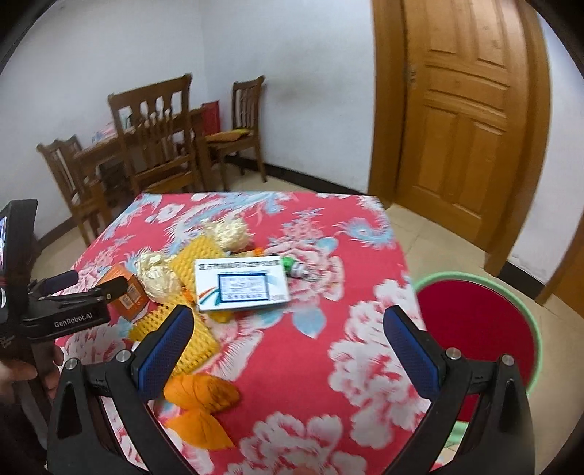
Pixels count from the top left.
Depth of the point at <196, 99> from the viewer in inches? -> 80.6in
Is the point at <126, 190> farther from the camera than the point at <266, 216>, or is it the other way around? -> the point at <126, 190>
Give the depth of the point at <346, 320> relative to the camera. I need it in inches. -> 8.3in
